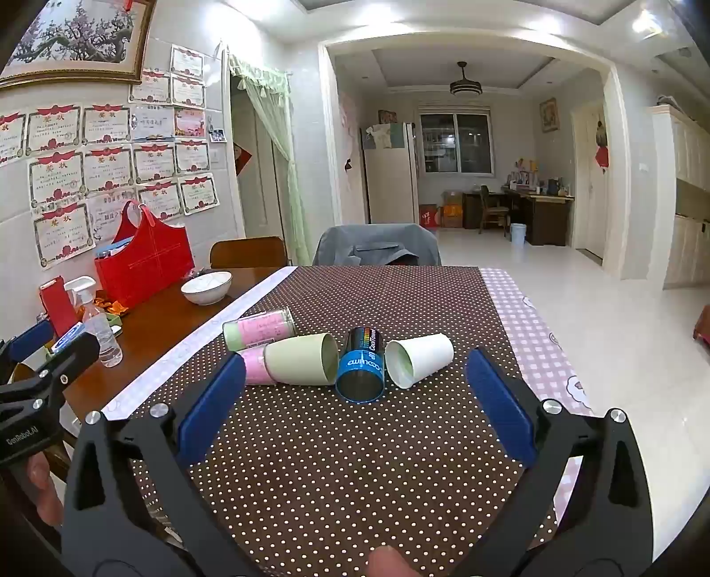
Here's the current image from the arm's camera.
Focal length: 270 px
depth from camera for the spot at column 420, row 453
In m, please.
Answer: 0.26
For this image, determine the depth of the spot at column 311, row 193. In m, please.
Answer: 2.44
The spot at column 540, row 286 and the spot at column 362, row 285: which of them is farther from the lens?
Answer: spot at column 540, row 286
